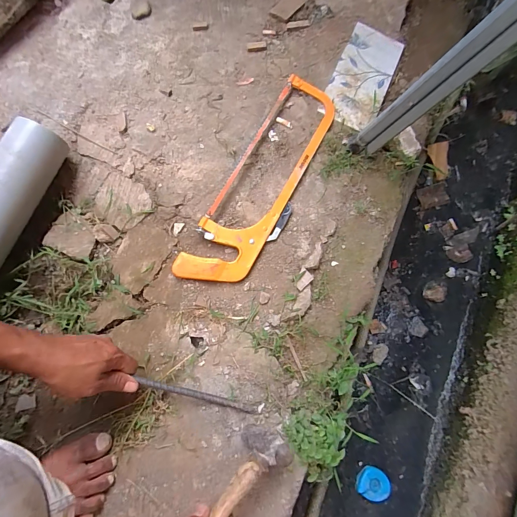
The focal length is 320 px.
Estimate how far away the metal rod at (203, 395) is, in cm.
46.9
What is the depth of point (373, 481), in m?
0.575
